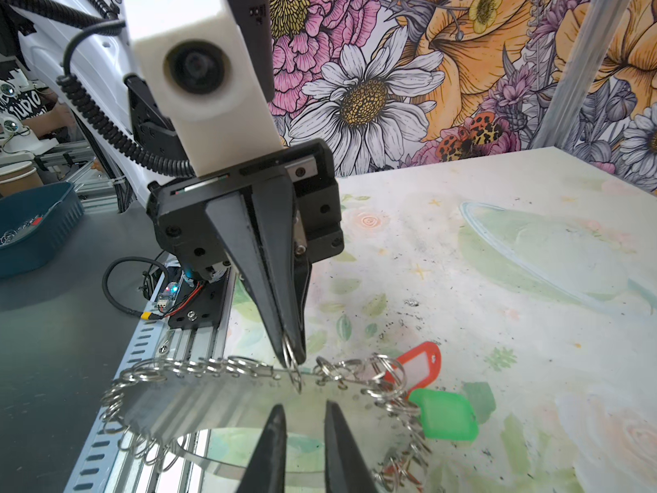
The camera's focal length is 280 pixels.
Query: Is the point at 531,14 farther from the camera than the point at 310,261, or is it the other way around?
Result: The point at 531,14
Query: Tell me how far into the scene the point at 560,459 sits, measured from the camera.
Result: 24.0 cm
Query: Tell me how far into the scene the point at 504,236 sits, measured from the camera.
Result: 46.2 cm
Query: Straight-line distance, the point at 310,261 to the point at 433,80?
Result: 60.0 cm
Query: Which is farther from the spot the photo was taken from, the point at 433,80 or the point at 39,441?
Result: The point at 433,80
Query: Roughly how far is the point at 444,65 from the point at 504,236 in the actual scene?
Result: 36.7 cm
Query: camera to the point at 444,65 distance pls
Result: 61.0 cm
